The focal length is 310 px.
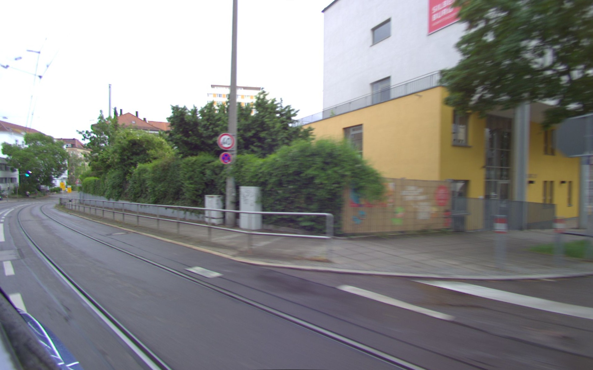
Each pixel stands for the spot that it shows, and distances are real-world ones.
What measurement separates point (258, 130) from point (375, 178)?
239 inches

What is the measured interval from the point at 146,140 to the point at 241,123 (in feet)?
36.7

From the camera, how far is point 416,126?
15081 millimetres

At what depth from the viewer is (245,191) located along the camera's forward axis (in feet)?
34.4

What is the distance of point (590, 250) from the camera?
725 cm

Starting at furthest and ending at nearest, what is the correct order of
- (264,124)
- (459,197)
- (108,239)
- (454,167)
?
(454,167) → (264,124) → (459,197) → (108,239)

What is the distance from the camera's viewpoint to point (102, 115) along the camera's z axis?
28.8m

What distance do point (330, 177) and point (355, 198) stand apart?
2.82 feet

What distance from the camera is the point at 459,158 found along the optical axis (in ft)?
48.1

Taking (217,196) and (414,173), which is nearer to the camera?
(217,196)

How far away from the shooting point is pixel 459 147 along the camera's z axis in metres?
14.7

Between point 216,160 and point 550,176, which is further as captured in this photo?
point 550,176

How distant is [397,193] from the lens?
936cm

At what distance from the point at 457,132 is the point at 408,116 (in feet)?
7.79

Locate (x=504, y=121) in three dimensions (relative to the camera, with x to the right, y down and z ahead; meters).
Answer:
(12.78, -3.66, 18.55)

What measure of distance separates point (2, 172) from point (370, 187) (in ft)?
330

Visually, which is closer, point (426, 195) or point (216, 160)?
point (426, 195)

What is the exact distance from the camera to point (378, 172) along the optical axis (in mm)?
8888

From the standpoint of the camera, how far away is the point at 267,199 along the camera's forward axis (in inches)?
401

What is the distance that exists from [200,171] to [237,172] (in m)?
2.66

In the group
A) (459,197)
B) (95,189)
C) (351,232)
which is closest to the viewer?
(351,232)

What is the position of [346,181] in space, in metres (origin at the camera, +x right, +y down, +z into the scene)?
(1.43, -0.06, 8.13)

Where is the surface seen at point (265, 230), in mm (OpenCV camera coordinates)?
(-884, 1480, 10127)
